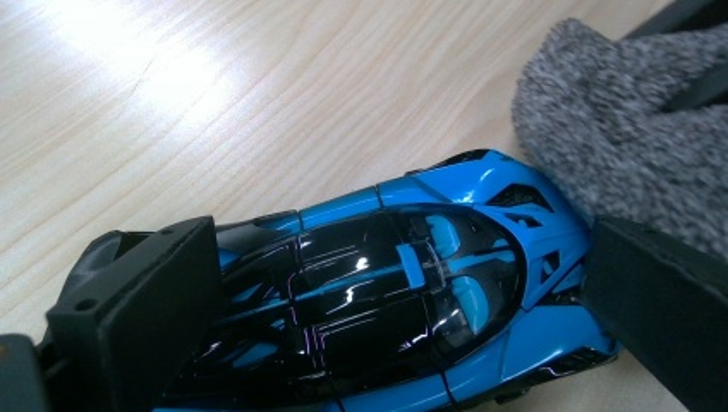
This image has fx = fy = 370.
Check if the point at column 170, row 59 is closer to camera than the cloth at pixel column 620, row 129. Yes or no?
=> No.
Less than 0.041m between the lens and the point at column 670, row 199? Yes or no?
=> No.
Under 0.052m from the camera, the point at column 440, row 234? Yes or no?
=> No.
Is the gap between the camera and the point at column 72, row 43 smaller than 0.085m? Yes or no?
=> No.
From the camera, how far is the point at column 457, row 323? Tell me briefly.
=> 0.093m or so.
